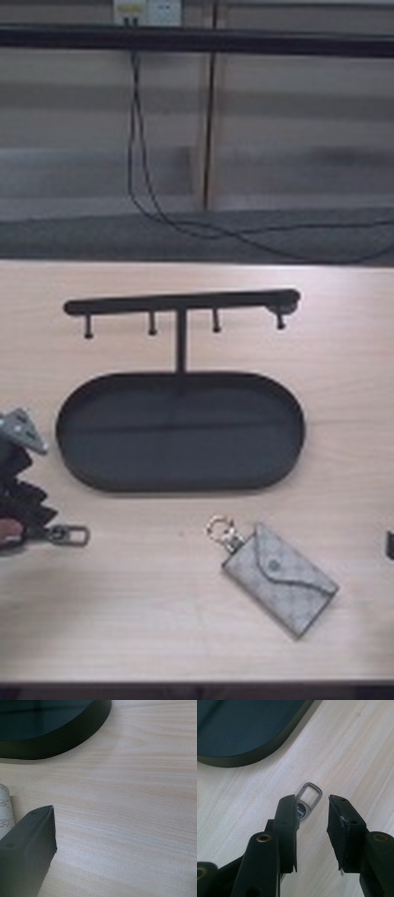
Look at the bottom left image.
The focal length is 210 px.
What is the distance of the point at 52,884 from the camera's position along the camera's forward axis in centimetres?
16.0

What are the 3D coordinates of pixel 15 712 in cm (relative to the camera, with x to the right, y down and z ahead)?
(-12.3, -12.8, 32.8)

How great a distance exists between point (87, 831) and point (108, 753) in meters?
0.087

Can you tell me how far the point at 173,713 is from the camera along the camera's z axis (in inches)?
8.82

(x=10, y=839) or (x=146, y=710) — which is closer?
(x=10, y=839)

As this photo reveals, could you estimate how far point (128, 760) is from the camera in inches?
8.10

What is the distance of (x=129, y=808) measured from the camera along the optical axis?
176 millimetres

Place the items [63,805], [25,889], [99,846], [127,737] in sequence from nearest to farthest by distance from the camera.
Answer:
[25,889] → [99,846] → [63,805] → [127,737]

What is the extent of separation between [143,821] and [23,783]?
139 millimetres

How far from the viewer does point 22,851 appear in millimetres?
66

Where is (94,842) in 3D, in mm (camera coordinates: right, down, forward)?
(-3, 35, 169)

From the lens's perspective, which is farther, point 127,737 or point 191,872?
point 127,737

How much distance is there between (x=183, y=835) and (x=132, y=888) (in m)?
0.052

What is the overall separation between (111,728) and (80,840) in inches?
5.30

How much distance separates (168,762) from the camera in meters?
0.189

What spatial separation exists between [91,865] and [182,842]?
6.8cm

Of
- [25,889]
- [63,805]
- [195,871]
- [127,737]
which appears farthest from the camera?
[127,737]

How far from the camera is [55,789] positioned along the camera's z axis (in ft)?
0.703

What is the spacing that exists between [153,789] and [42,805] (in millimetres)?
104

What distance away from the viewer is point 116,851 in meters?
0.159

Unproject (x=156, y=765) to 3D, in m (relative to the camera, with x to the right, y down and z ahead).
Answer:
(0.052, -0.030, 0.192)

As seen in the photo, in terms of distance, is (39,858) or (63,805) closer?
(39,858)

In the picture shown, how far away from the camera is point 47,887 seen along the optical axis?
15.9 cm
